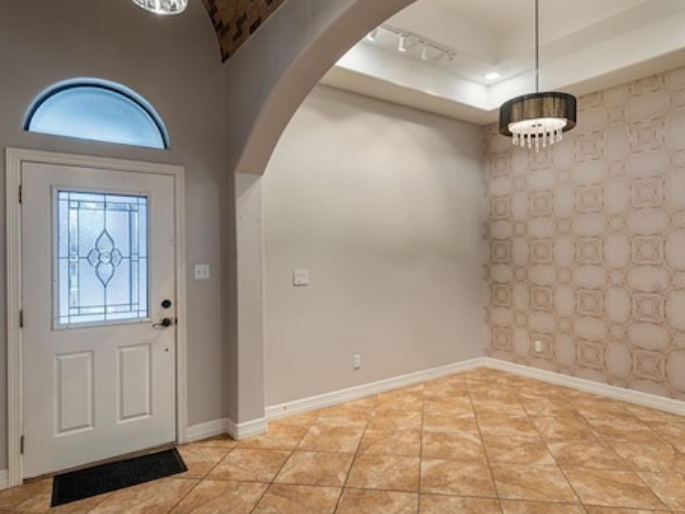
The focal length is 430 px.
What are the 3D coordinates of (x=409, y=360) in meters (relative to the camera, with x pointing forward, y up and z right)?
(4.72, -1.15, 0.75)

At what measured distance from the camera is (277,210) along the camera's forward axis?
391cm

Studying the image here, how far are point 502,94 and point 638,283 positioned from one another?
246cm

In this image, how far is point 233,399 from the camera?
3.53 metres

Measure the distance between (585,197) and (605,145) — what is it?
0.54 m

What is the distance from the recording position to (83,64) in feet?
10.1

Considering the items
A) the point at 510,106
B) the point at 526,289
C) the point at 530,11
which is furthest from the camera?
the point at 526,289

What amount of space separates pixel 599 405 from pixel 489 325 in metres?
1.66

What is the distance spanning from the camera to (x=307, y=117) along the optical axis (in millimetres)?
4031

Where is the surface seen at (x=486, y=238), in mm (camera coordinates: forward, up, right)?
(5411, 247, 1876)

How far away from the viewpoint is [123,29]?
321 cm

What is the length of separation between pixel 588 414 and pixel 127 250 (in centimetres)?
407

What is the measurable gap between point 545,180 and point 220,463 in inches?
167

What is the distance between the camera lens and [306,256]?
4.06 m

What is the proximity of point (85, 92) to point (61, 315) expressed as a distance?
5.17ft

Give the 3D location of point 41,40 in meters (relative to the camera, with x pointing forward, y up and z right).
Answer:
(2.95, 1.44, -1.98)

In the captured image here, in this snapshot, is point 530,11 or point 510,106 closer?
point 510,106

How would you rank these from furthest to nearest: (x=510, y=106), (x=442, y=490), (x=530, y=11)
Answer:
1. (x=530, y=11)
2. (x=510, y=106)
3. (x=442, y=490)

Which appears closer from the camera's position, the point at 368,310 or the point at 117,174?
the point at 117,174

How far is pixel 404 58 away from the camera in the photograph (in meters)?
4.17

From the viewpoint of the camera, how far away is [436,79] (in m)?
4.39

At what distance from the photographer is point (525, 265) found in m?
4.95
